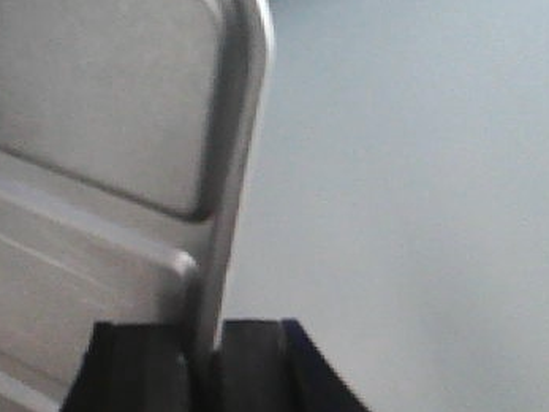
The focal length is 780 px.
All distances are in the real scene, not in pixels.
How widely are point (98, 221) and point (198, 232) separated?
0.060ft

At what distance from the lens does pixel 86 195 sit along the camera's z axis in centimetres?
12.7

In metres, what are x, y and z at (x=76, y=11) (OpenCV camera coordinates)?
(-0.030, -0.030, 0.116)

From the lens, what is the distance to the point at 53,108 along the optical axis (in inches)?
4.88

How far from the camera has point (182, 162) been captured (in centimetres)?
11.9

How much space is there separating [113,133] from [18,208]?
0.082ft

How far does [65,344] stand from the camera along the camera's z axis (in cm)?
14.0

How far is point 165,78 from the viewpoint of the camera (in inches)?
4.52

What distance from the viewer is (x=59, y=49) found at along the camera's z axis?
0.12 metres

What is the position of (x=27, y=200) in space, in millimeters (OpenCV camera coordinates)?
(-42, -1, 132)

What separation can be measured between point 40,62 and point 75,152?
0.051ft

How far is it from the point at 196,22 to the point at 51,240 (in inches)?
1.87

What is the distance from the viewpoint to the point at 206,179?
0.12m

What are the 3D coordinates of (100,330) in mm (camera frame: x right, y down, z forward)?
(-24, 17, 109)

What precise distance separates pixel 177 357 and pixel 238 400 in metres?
0.01

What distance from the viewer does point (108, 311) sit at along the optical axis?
0.13 metres

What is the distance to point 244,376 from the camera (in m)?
0.10

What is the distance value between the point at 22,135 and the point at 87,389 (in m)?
0.05
